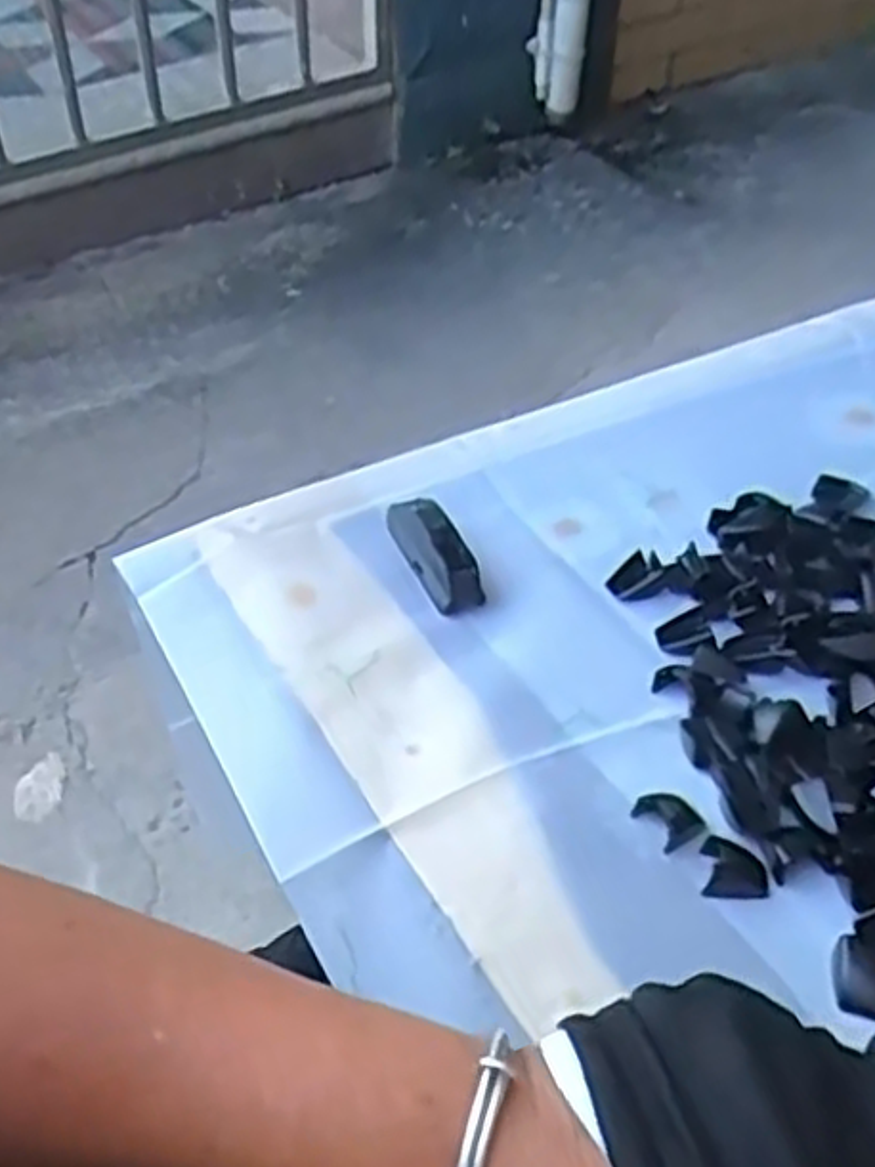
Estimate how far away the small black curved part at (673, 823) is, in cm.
41.0
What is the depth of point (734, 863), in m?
0.392
